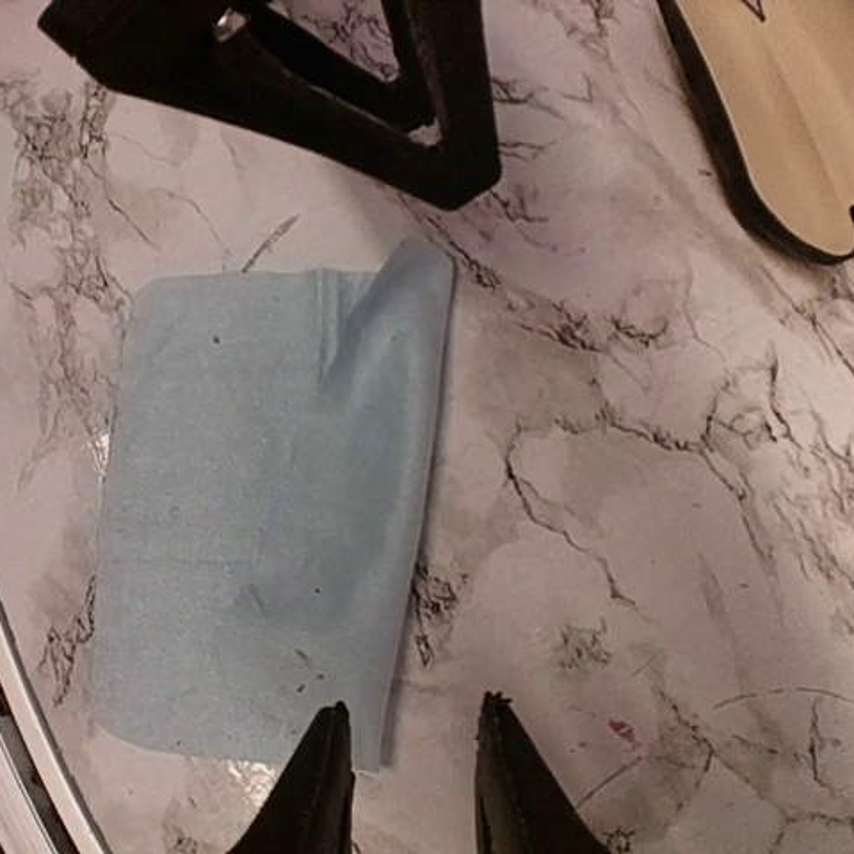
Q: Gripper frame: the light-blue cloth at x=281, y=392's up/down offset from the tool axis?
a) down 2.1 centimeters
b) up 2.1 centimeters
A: b)
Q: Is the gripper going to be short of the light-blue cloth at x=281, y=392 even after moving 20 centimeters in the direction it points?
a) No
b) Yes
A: a)
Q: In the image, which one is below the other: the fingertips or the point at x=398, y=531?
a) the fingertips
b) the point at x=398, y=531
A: a)
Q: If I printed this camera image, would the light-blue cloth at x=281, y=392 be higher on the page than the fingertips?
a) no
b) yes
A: b)
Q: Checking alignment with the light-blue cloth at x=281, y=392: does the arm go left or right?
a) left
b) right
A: a)
